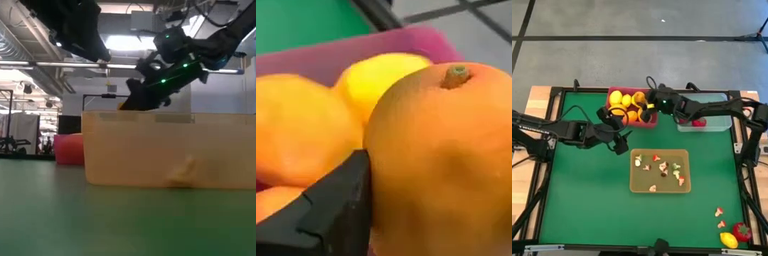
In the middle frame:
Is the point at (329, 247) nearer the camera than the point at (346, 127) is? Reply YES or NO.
YES

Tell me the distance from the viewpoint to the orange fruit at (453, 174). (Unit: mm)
Around 85 mm

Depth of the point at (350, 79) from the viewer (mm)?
Around 260 mm

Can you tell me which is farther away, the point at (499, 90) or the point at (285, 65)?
The point at (285, 65)

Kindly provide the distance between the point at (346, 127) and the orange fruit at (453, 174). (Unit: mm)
Around 148 mm

